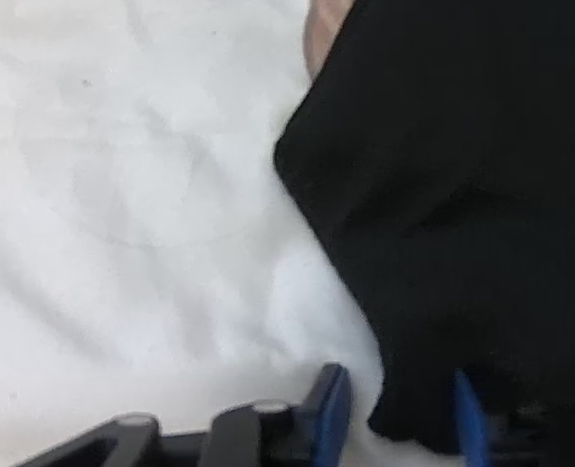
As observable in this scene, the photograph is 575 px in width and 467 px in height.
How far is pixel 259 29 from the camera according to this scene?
0.668 ft

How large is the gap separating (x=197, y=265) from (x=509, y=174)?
0.315 feet

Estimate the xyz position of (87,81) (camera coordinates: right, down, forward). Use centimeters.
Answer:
(-6.5, -4.7, 18.5)

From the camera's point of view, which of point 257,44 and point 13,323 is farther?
point 257,44

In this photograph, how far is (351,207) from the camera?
0.173 meters

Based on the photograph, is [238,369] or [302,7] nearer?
[238,369]

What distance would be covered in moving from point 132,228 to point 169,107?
0.041 meters

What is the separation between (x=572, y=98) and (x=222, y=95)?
0.386 feet

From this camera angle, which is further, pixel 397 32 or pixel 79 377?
pixel 397 32

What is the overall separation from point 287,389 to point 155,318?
0.040 m

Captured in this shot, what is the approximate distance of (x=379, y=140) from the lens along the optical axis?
17.6cm

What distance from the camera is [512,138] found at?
0.179 meters

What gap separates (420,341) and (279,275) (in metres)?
0.044

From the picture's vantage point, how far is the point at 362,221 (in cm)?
17.2

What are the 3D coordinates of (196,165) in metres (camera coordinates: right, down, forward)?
(-0.027, -0.020, 0.181)

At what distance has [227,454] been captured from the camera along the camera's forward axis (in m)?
0.086

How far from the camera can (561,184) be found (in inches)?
6.96

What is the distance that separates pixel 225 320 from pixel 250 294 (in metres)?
0.010

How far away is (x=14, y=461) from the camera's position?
14.2 centimetres

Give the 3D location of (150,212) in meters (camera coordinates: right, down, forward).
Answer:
(-0.040, -0.006, 0.173)

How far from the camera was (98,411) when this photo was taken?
150mm
